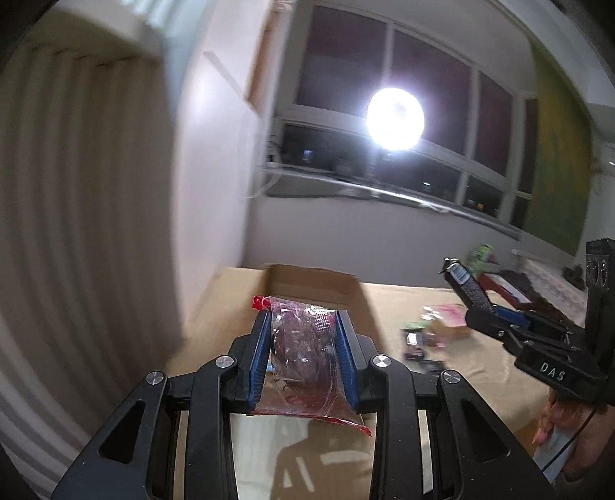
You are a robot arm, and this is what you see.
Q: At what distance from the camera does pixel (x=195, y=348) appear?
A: 27.9 centimetres
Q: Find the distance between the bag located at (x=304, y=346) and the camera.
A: 10.6 centimetres
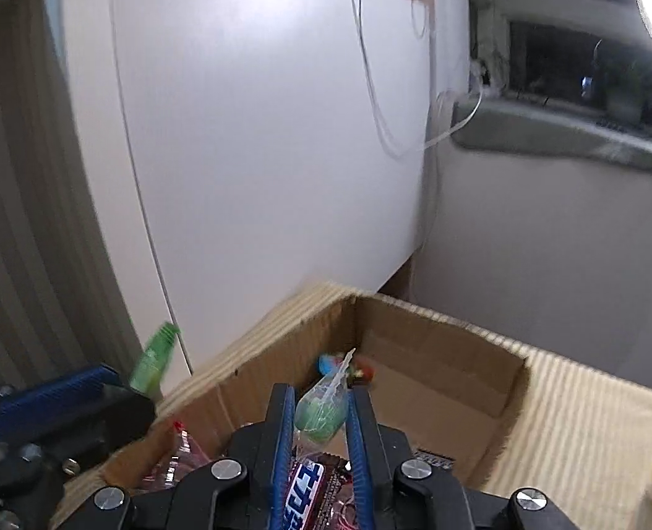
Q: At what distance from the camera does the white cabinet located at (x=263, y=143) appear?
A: 35.1 centimetres
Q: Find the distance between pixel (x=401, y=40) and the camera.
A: 53.5 centimetres
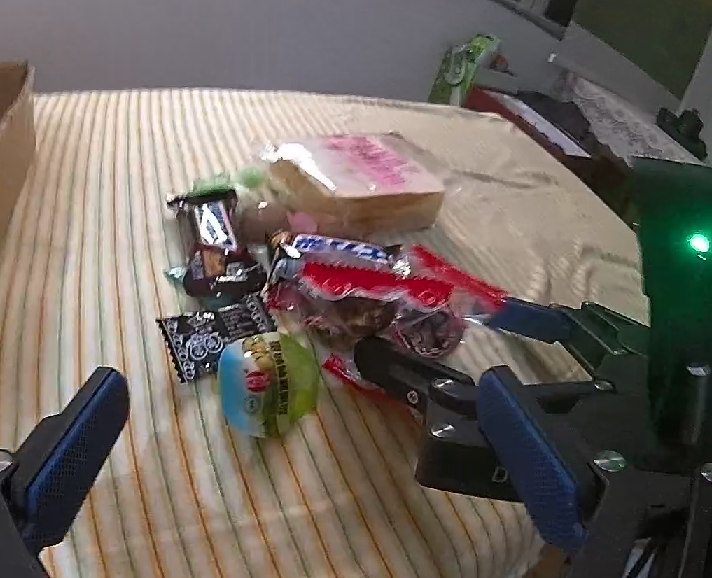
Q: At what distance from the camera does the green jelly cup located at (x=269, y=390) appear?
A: 15.3 centimetres
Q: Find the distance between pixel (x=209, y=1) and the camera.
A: 61.1 centimetres
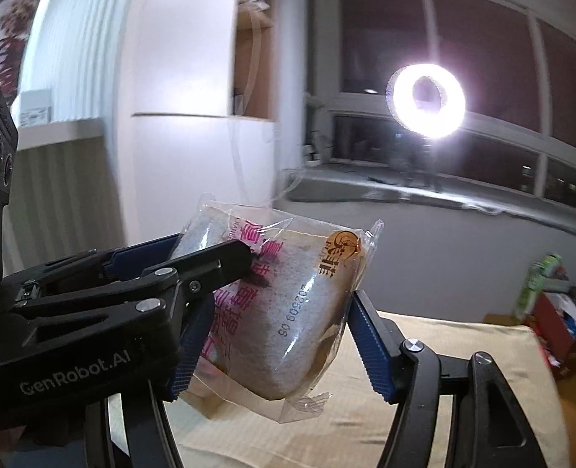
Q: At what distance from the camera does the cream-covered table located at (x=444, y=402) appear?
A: 27.8 centimetres
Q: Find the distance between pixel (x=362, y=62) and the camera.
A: 130.9 centimetres
